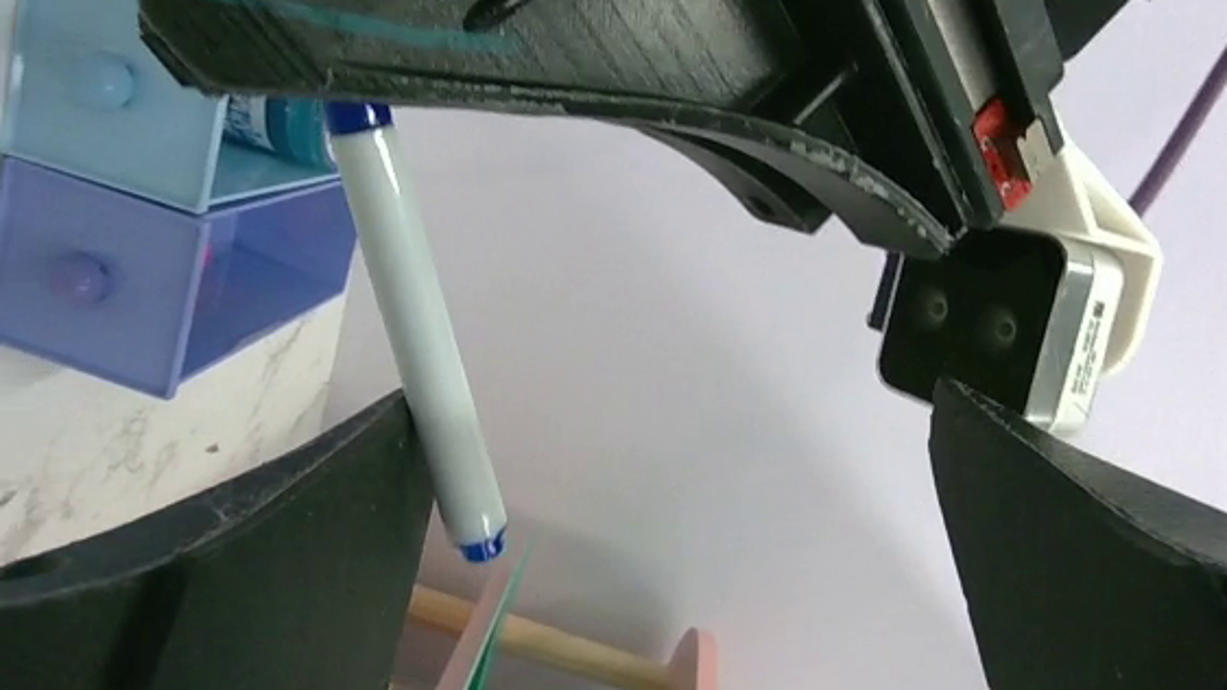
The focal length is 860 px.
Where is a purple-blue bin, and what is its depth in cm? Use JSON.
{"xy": [127, 289], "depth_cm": 31.8}
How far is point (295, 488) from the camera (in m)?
0.095
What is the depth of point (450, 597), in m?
0.734
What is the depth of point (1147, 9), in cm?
59.9
